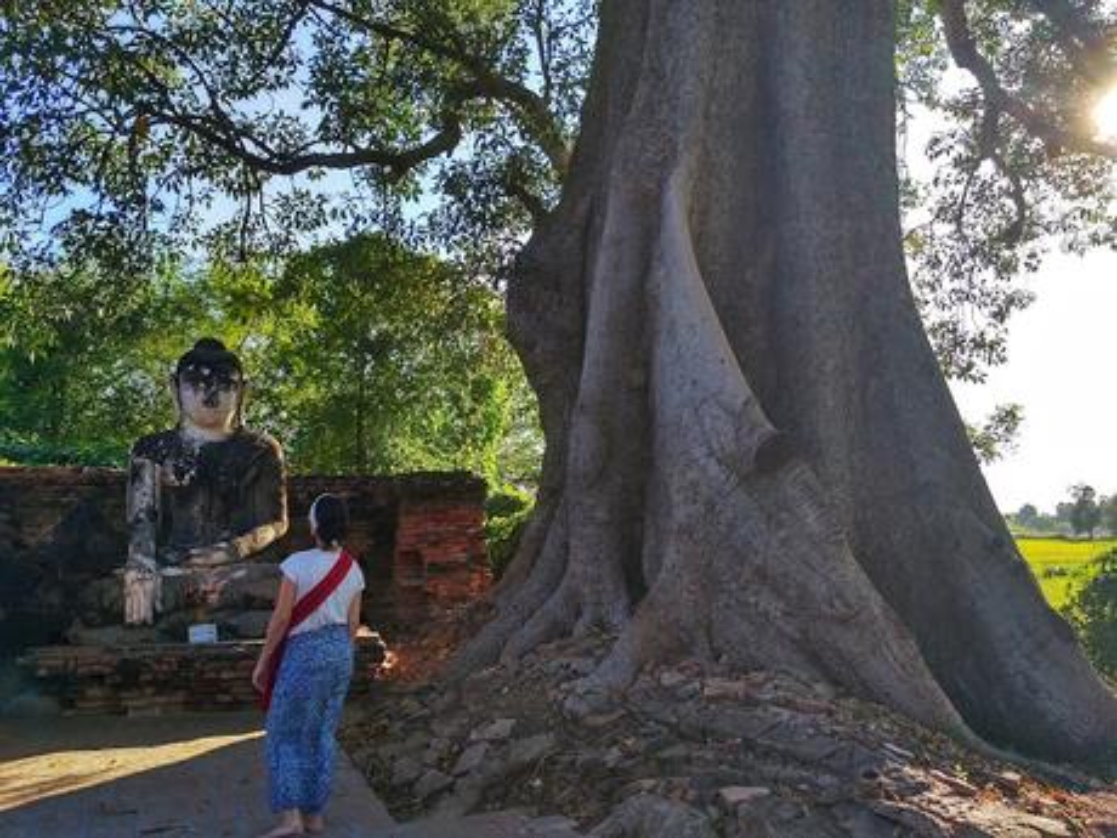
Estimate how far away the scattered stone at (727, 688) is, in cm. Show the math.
Edge pixels: (702, 688), (747, 689)
Real size: about 19.2 cm
Size in pixels = sqrt((747 - 702)^2 + (689 - 688)^2) = 45 px
Focal length: about 1210 px
Distance from the camera = focal length * real size / size in pixels = 1210 * 19.2 / 45 = 516.3 cm
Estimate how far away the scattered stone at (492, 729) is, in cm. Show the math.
Edge pixels: (471, 732), (513, 727)
Real size: about 19.8 cm
Size in pixels = sqrt((513 - 471)^2 + (732 - 727)^2) = 42 px
Distance from the camera = focal length * real size / size in pixels = 1210 * 19.8 / 42 = 570.4 cm
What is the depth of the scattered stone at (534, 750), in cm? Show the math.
Edge pixels: (507, 758), (555, 743)
Real size: about 21.8 cm
Size in pixels = sqrt((555 - 507)^2 + (758 - 743)^2) = 50 px
Distance from the camera = focal length * real size / size in pixels = 1210 * 21.8 / 50 = 527.6 cm
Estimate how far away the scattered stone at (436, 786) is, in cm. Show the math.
Edge pixels: (418, 797), (445, 773)
Real size: about 16.2 cm
Size in pixels = sqrt((445 - 418)^2 + (797 - 773)^2) = 36 px
Distance from the camera = focal length * real size / size in pixels = 1210 * 16.2 / 36 = 544.5 cm
